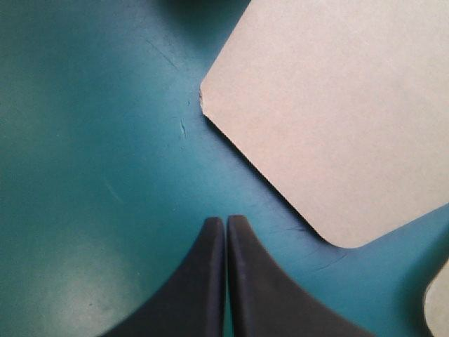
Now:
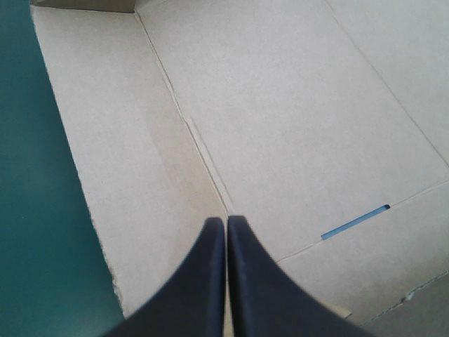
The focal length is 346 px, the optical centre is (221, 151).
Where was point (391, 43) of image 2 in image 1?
out of view
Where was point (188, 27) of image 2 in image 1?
out of view
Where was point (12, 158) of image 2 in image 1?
out of view
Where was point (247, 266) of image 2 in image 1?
on the gripper
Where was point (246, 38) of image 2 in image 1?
out of view
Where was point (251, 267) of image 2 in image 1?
on the gripper
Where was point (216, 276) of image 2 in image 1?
on the gripper
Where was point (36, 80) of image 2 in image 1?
out of view
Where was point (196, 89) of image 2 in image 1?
out of view
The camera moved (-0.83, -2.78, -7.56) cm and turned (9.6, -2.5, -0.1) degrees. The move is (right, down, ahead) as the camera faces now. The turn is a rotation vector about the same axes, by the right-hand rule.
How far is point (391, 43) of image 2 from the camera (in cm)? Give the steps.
Match in image 1: out of view, so can't triangulate
Depth by eye: about 32.9 cm
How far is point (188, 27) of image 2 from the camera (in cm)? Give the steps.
Match in image 1: out of view, so can't triangulate
Depth by eye: about 34.9 cm
